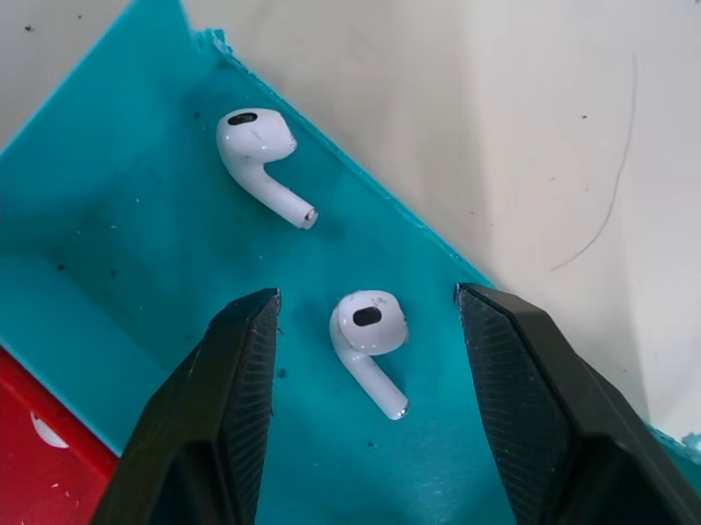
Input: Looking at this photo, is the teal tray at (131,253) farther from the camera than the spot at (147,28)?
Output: yes
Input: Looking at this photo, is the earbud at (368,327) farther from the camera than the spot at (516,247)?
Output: no
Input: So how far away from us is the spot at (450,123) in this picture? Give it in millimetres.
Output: That's 127 millimetres.
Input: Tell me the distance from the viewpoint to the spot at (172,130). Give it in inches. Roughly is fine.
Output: Roughly 5 inches from the viewpoint.
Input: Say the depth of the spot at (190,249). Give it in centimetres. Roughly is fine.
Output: The camera is 12 centimetres from the spot at (190,249).
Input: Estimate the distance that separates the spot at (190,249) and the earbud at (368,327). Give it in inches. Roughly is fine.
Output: The distance is about 2 inches.
